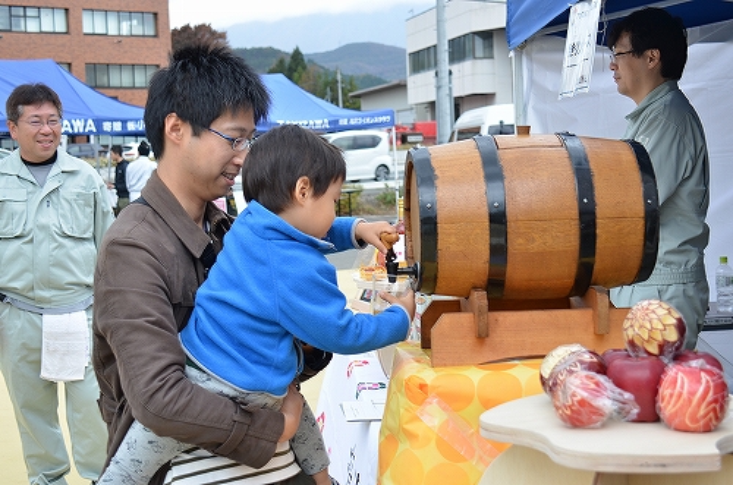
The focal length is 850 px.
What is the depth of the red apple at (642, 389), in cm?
164.5
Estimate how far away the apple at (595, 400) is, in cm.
157.1
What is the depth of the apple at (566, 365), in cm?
170.3
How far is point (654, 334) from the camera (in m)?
1.69
